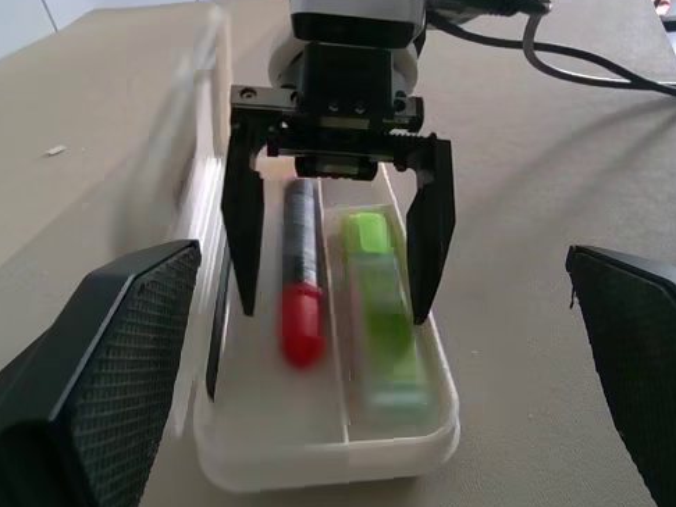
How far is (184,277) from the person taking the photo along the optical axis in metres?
0.094

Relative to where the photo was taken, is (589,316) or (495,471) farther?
(495,471)

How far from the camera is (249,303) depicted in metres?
0.223

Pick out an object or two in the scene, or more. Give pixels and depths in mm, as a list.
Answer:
- lime-green marker [377, 296]: 229 mm
- red marker [301, 310]: 220 mm

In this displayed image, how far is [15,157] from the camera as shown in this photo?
41.9cm

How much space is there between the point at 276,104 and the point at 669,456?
0.167m

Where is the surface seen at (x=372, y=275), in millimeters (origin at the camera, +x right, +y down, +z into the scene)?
(15, 9, 239)

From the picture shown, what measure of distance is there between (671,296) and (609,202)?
23.8cm

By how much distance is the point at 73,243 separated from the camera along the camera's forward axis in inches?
12.02

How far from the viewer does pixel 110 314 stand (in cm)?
6.9

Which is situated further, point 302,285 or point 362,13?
point 302,285

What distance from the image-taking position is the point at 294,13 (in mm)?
158

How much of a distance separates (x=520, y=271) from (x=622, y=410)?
0.171m

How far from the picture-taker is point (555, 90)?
15.42 inches

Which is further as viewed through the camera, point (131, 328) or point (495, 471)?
point (495, 471)

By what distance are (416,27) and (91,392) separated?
0.451 feet

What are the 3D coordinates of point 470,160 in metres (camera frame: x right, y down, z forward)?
(0.082, -0.058, 0.332)

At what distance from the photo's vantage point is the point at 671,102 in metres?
0.360
